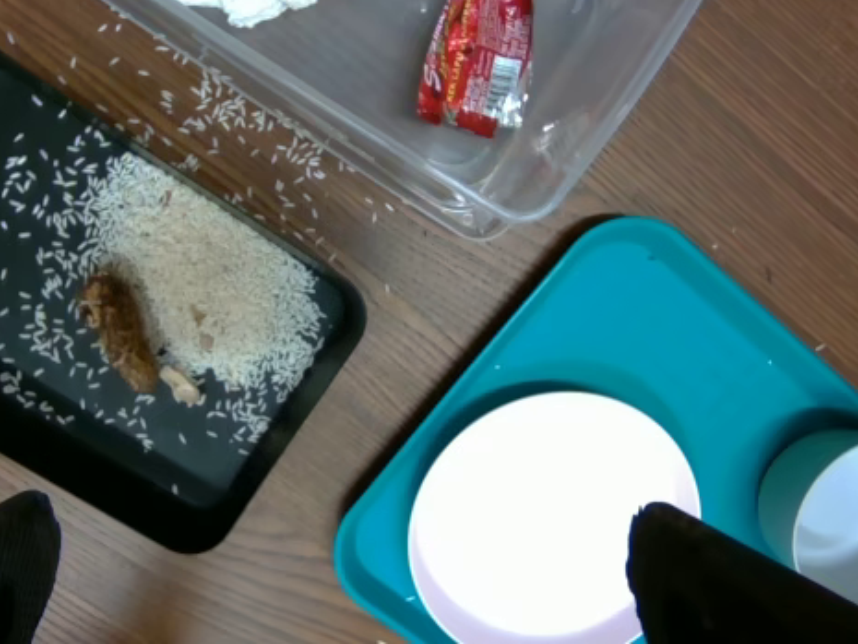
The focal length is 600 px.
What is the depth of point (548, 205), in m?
0.36
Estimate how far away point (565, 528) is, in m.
0.39
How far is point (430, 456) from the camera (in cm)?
38.2
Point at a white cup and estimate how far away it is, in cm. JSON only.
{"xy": [847, 489], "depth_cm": 39.6}
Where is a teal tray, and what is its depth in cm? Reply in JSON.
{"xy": [637, 329], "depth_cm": 37.8}
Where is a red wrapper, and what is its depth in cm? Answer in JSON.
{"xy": [478, 54], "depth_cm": 32.1}
